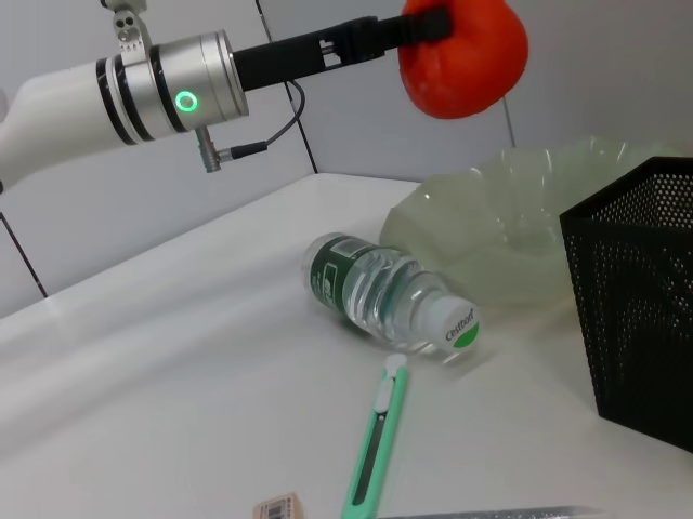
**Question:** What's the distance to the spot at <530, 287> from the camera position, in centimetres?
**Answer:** That's 42.5cm.

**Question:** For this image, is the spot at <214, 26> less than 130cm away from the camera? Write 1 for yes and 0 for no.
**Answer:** 1

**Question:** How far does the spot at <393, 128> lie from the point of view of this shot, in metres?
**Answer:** Close to 0.779m.

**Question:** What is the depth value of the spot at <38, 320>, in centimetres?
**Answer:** 73.6cm.

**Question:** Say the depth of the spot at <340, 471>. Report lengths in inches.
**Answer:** I'd estimate 13.8in.

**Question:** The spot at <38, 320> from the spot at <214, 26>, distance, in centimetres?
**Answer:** ~42.9cm

